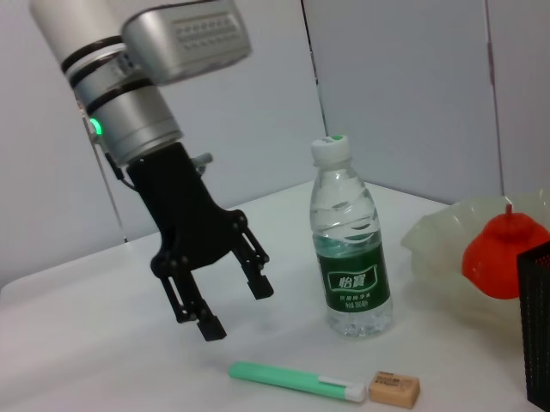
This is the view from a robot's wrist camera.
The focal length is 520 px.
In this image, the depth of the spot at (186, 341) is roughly 526 millimeters.
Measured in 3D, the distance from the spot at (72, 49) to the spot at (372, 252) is 278 millimeters.
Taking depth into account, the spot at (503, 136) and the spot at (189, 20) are 424 millimeters apart.
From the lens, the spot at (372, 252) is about 442 millimeters away.
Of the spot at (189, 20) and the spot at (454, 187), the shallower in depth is the spot at (189, 20).
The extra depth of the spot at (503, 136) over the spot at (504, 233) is 143 millimeters.
